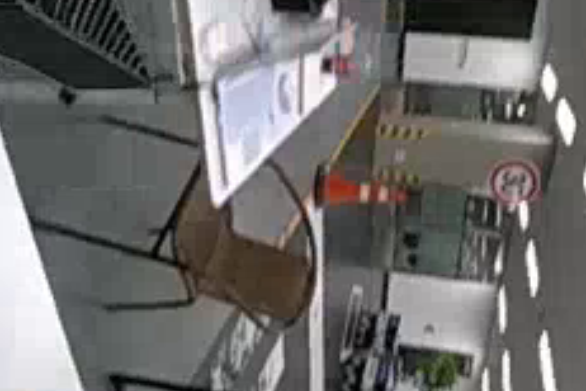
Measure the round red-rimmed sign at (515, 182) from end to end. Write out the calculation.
True span ≈ 42.3 cm
Edges: (490, 182), (539, 182)
Span in pixels = 539 − 490 = 49 px
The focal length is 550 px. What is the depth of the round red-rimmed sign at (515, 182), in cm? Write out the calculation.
Depth = focal length × true span ÷ span in pixels = 550 × 42.3 ÷ 49 = 474.8 cm
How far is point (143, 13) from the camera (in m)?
2.133
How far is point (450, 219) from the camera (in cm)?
1056.4
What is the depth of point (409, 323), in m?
10.173
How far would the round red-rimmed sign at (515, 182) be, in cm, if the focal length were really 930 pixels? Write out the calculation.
Depth = focal length × true span ÷ span in pixels = 930 × 42.3 ÷ 49 = 802.8 cm
